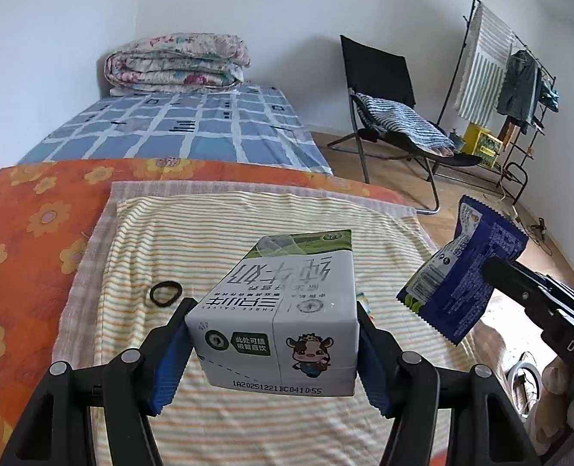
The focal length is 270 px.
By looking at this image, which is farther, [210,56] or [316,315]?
[210,56]

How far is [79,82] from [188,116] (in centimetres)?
59.0

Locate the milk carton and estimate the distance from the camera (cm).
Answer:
(281, 313), 8.6 cm

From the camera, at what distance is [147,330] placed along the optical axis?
0.815 ft

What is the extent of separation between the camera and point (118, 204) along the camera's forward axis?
37.5cm

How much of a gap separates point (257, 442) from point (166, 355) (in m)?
0.202

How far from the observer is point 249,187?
0.488m

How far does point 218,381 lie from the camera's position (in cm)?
9.7

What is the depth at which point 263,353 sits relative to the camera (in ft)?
0.284

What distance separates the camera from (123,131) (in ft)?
2.248

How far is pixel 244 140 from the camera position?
75.0cm

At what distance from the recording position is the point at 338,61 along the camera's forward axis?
4.964 ft

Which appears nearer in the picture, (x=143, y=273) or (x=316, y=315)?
(x=316, y=315)

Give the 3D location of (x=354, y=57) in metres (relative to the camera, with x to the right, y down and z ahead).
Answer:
(0.428, -1.071, 1.338)

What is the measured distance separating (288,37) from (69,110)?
4.381 feet

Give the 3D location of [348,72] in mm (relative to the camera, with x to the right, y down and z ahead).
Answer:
(370, -931, 1312)

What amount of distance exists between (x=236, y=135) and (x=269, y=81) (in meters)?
1.044

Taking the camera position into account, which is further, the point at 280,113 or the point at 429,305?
the point at 280,113
